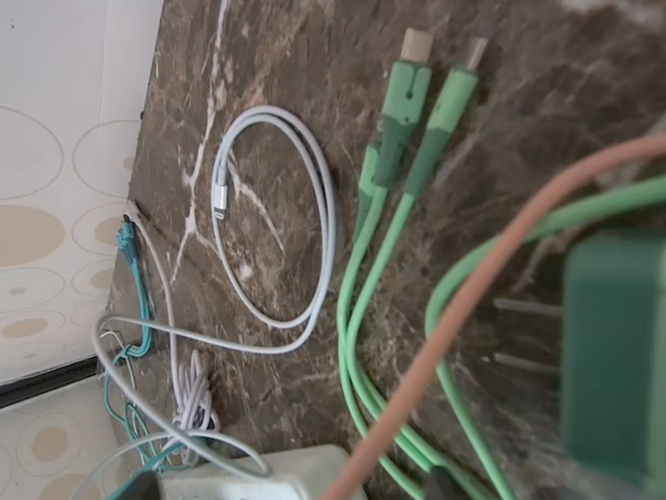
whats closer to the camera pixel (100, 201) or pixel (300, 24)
pixel (300, 24)

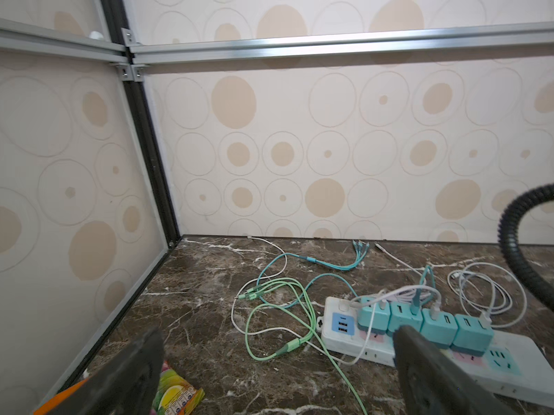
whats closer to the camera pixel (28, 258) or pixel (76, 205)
pixel (28, 258)

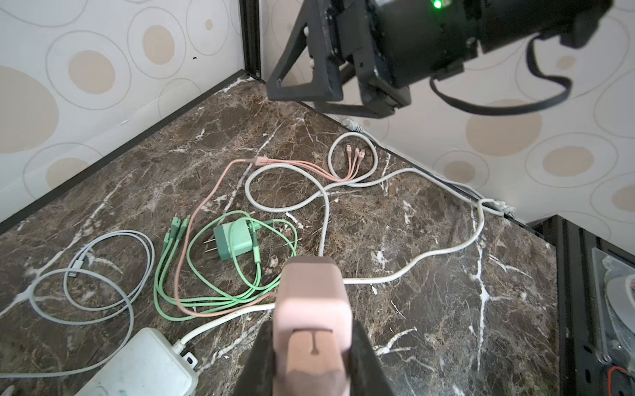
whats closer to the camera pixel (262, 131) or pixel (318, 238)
pixel (318, 238)

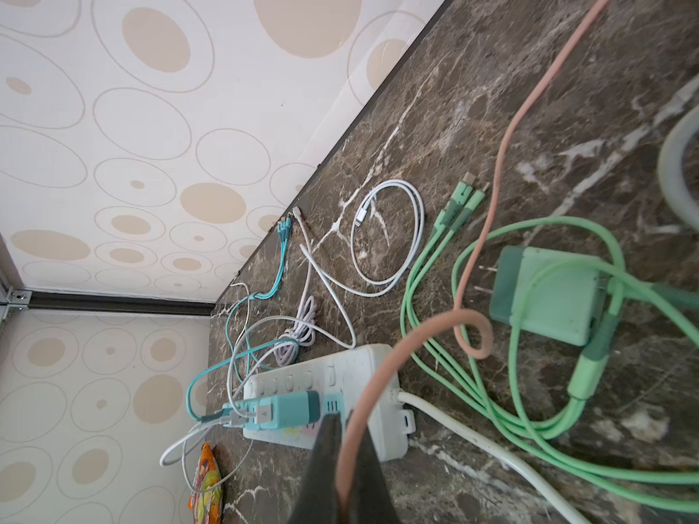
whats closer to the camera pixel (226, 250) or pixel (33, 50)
pixel (33, 50)

